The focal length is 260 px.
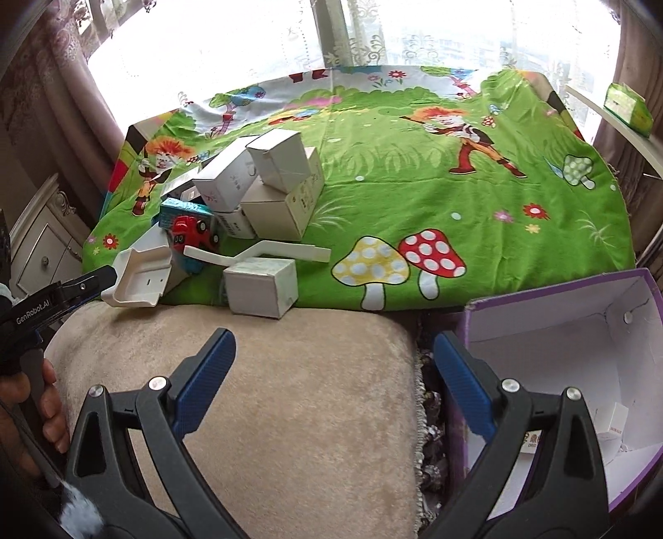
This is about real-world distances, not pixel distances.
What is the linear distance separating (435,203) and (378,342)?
161 mm

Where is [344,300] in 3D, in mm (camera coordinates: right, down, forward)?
(7, 34, 202)

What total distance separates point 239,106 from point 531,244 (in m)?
0.700

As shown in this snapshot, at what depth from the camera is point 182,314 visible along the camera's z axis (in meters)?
0.185

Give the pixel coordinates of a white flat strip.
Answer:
[296, 251]

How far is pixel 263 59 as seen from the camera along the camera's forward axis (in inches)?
20.88

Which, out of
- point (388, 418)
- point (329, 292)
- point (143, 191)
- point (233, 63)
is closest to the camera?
point (388, 418)

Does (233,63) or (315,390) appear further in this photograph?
(233,63)

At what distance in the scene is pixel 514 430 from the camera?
0.043 meters

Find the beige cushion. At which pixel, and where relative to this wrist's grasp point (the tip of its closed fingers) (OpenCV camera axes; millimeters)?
(290, 394), offset (-25, 36, -10)

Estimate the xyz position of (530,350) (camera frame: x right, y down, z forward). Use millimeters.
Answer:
(219, 104, 211)

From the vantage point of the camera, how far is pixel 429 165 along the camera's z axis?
294 millimetres

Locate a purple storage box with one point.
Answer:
[580,373]

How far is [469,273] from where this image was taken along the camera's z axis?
0.638 ft

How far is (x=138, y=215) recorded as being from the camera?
13.65 inches

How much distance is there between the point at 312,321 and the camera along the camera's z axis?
175 mm

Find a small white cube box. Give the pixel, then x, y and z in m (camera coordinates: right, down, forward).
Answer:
[261, 286], at (-0.051, 0.020, 0.170)

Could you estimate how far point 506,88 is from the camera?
1.102 ft

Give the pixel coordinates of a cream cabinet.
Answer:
(46,253)

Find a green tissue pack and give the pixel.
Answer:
(626, 108)

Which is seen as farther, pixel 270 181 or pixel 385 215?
pixel 385 215

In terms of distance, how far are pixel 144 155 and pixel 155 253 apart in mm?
383

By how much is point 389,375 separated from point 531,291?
0.137 meters
